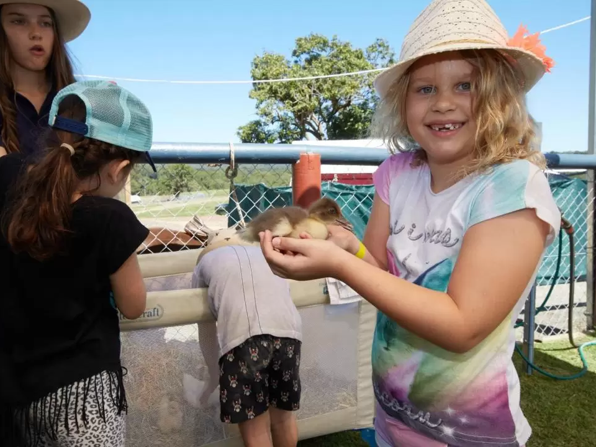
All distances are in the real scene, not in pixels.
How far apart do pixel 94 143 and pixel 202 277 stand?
95 centimetres

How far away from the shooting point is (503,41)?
3.93 ft

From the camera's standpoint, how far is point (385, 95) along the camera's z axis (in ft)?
4.94

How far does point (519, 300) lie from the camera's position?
1141mm

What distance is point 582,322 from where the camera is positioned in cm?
467

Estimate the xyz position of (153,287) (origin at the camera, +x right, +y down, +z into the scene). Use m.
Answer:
(-0.82, 0.36, 2.70)

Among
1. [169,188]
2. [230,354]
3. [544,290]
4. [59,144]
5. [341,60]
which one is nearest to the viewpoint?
[59,144]

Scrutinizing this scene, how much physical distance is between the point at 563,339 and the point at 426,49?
13.8 ft

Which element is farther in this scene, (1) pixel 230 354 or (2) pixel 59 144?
(1) pixel 230 354

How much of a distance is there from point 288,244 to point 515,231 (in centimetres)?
51

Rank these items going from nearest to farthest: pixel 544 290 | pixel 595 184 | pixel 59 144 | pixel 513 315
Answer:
pixel 513 315 < pixel 59 144 < pixel 595 184 < pixel 544 290

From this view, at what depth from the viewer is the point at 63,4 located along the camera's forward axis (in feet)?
7.27

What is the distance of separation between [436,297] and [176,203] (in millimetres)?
2471

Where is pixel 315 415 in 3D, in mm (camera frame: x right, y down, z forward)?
(92, 1001, 2496)

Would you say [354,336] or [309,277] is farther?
[354,336]

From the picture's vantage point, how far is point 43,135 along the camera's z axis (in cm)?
153

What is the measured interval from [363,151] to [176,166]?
112 cm

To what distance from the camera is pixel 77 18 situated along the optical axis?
232 centimetres

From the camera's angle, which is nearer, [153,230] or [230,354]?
[230,354]

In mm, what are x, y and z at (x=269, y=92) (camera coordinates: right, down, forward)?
(-1537, -7123, 25884)

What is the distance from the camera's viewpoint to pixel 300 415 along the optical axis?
2477 millimetres

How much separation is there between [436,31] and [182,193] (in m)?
2.20

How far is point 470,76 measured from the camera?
4.04ft
